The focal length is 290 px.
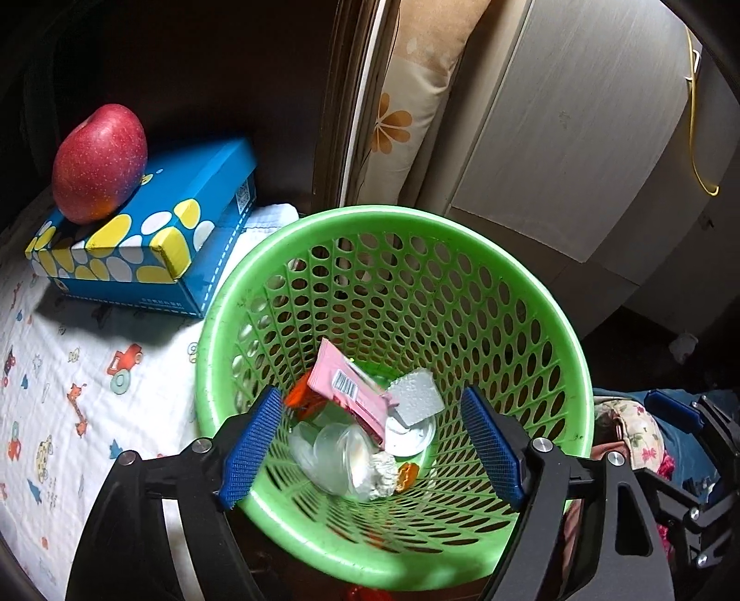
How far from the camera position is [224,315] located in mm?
144

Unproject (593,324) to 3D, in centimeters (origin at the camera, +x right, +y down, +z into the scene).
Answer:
(72.7, 3.3, 71.6)

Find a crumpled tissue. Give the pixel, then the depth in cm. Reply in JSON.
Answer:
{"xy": [384, 467], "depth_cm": 28.7}

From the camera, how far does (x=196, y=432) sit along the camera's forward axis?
5.70 inches

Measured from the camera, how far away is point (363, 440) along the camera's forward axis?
0.938 ft

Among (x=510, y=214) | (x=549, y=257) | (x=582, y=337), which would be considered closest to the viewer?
(x=510, y=214)

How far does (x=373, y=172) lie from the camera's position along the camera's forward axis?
551 millimetres

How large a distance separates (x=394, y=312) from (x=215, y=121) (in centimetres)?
28.5

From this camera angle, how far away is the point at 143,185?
0.508 feet

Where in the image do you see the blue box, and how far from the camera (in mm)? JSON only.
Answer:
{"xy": [153, 241], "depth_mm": 124}

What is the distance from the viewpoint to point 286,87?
17.7 centimetres

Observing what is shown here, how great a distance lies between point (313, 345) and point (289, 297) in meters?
0.095

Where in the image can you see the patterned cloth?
(93, 370)

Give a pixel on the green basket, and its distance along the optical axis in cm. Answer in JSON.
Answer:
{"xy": [546, 319], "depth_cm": 20.9}

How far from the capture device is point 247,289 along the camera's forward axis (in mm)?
165

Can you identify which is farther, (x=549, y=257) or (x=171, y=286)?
(x=549, y=257)

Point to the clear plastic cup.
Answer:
(342, 458)

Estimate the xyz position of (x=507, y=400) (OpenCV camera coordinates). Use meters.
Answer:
(0.135, 0.084, 0.247)

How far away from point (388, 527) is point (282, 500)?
10.5cm

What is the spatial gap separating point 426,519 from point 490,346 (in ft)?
0.577

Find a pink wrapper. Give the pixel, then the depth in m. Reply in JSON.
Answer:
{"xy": [347, 393], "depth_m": 0.284}

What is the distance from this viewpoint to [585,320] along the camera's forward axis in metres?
0.707
